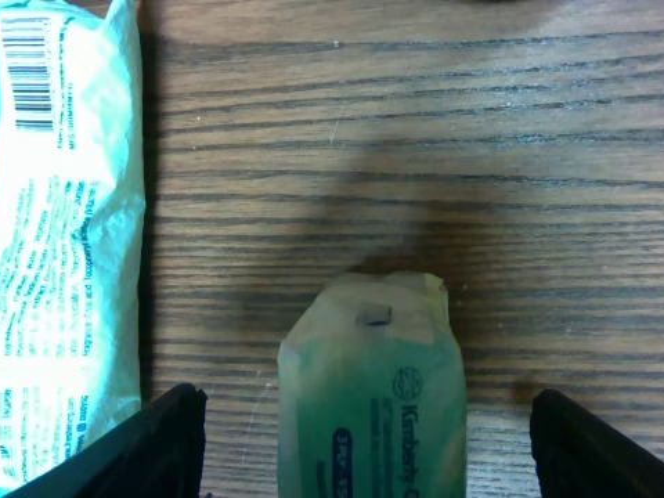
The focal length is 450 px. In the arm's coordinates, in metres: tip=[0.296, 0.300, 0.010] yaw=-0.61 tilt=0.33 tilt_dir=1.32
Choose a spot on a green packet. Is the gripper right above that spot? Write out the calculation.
Green packet: at (372, 382)
Where the gripper would land: (387, 378)
Gap right in the picture ≈ 0.004 m
Gap up in the picture ≈ 0.021 m
Picture right, in the arm's axes = (cos(yaw), sin(yaw)) = (cos(-0.61), sin(-0.61)) = (0.820, -0.573)
Picture up, in the arm's axes = (-sin(yaw), cos(yaw)) = (0.573, 0.820)
Move = gap right × picture right + gap up × picture up = 0.004 × (0.820, -0.573) + 0.021 × (0.573, 0.820) = (0.015, 0.015) m
New position = tip + move = (0.296, 0.300) + (0.015, 0.015) = (0.311, 0.315) m
Distance to move = √(0.015² + 0.015²) = 0.021 m
Lined up (within 0.02 m)? 0.021 ≥ 0.02, so no
